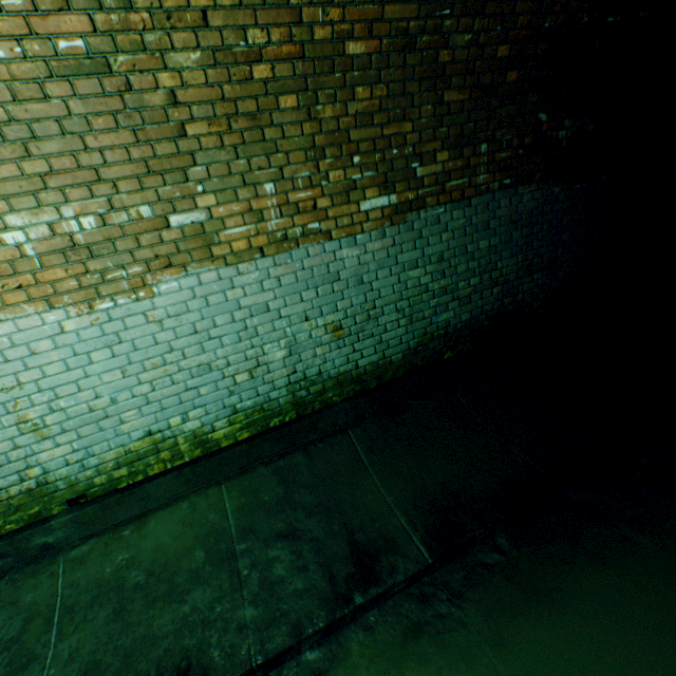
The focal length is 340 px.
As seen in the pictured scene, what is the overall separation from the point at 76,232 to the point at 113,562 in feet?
8.15

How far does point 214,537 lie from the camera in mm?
2732

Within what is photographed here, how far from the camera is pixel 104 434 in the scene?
2752 millimetres

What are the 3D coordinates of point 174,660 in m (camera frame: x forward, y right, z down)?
(2.10, -1.01, 2.00)

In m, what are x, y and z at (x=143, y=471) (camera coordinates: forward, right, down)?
(2.94, -1.69, 1.16)

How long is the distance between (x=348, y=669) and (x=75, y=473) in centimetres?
247

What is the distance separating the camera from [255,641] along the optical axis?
2109 mm

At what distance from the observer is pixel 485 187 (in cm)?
348

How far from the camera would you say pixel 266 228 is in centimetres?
280

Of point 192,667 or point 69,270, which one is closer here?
point 192,667

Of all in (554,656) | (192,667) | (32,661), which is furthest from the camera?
(32,661)

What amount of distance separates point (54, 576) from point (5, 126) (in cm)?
311

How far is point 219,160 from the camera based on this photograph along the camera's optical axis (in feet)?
8.23

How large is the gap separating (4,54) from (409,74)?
2.65 metres

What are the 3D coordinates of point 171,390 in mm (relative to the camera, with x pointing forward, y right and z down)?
(2859, -1407, 442)

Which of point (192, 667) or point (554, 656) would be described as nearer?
point (554, 656)

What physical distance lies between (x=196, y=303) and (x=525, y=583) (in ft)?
10.1

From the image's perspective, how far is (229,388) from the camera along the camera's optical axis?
9.96 ft

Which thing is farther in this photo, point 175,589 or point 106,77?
point 175,589

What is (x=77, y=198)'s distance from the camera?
2.27 m

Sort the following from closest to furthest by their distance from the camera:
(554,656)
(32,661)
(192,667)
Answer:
(554,656) → (192,667) → (32,661)

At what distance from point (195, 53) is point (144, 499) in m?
3.37

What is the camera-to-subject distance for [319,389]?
3377 mm
